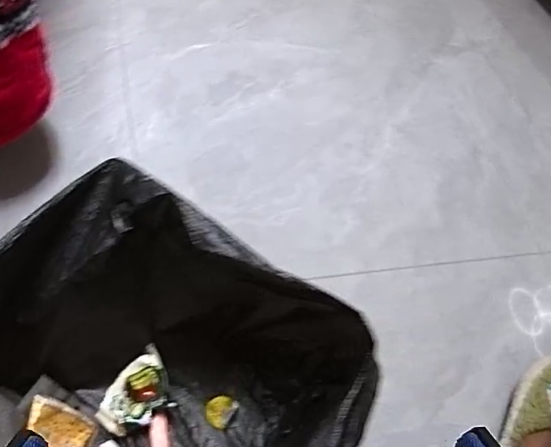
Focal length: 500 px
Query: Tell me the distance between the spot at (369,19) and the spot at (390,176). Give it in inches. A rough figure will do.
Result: 22 inches
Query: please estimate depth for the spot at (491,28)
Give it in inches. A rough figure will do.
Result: 57 inches
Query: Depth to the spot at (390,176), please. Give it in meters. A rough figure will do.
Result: 0.86 meters
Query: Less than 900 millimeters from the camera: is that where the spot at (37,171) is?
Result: yes
